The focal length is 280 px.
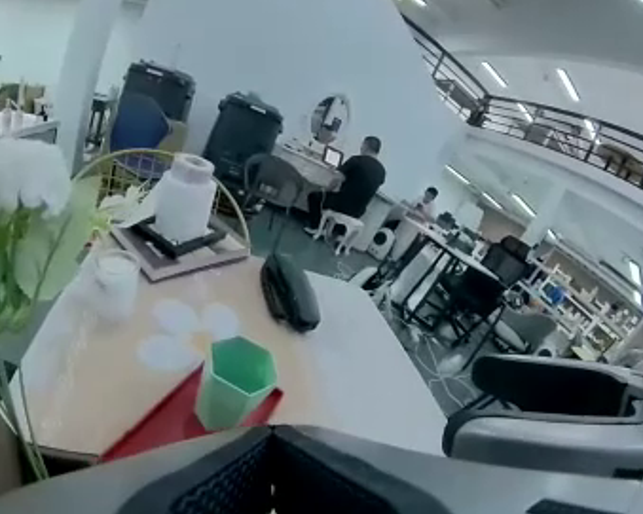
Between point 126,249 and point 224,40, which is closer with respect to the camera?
point 126,249

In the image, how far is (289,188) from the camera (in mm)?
2454

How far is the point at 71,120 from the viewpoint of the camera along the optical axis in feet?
4.875

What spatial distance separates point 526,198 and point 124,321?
5.680 m

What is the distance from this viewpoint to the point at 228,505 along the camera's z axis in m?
0.065

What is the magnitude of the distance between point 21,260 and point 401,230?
144.59 inches

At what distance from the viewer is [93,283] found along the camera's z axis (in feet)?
0.891

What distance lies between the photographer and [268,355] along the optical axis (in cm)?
26.0

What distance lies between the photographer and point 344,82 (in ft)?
9.809

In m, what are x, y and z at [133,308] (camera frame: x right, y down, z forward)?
(-0.255, 0.067, 0.332)

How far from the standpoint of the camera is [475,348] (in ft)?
8.650

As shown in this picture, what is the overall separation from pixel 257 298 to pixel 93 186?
1.281 ft

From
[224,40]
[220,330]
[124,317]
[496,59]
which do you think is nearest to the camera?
[124,317]

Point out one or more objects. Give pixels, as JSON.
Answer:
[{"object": "cup", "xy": [238, 382]}]

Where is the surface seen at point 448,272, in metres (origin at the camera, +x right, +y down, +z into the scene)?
(1.196, 0.128, 2.653)

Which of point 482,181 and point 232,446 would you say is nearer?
point 232,446

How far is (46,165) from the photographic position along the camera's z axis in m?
0.093

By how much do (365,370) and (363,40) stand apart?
3.523 m
